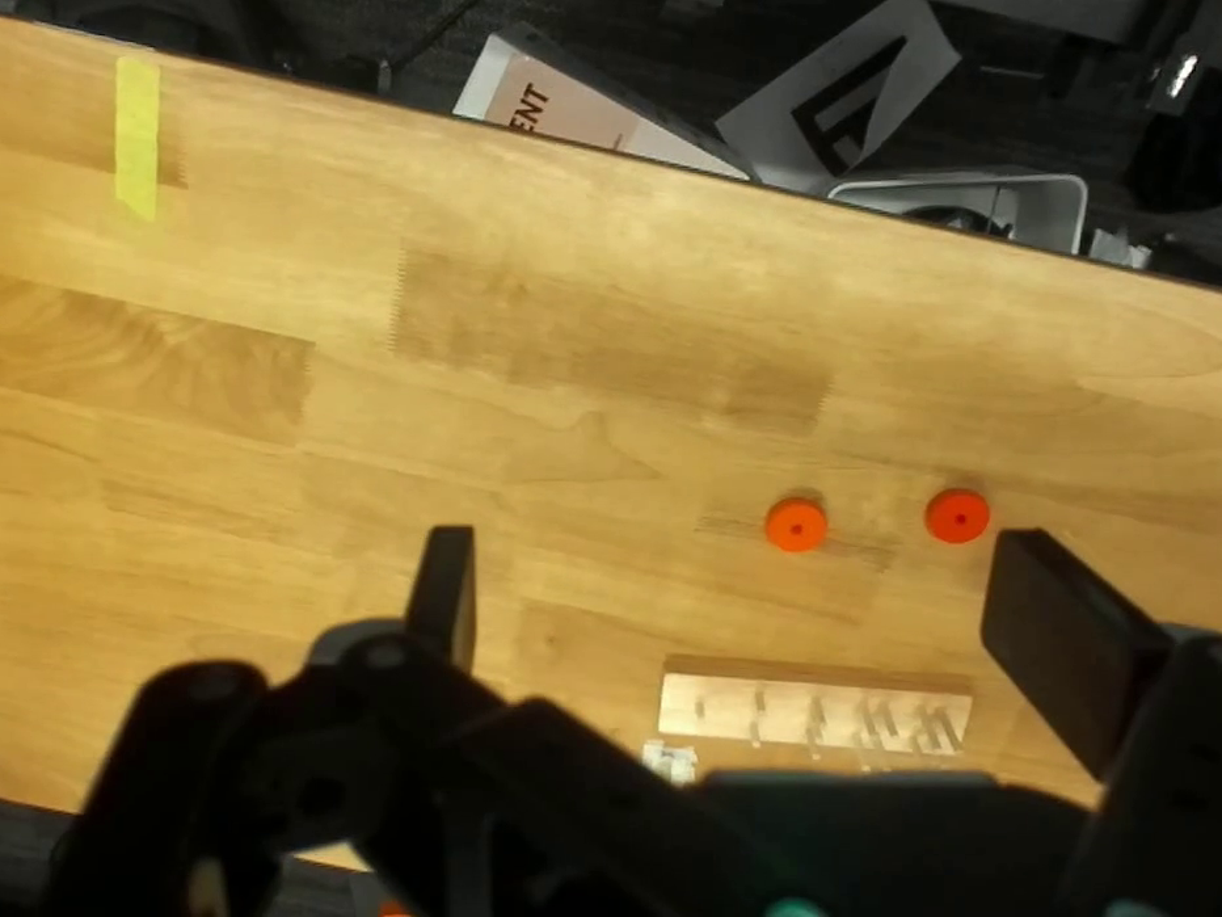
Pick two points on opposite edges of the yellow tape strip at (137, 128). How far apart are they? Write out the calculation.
Real size ≈ 8.6 cm
Edges: (136, 211), (138, 59)
Apparent size = √((138 − 136)² + (211 − 59)²) = 152 px
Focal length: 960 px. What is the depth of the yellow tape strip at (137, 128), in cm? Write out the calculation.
Depth = focal length × real size ÷ apparent size = 960 × 8.6 ÷ 152 = 54.3 cm
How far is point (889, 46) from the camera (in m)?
1.18
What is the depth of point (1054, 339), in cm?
57.4
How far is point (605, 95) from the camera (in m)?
0.98
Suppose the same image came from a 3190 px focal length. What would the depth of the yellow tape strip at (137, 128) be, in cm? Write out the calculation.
Depth = focal length × real size ÷ apparent size = 3190 × 8.6 ÷ 152 = 180.5 cm
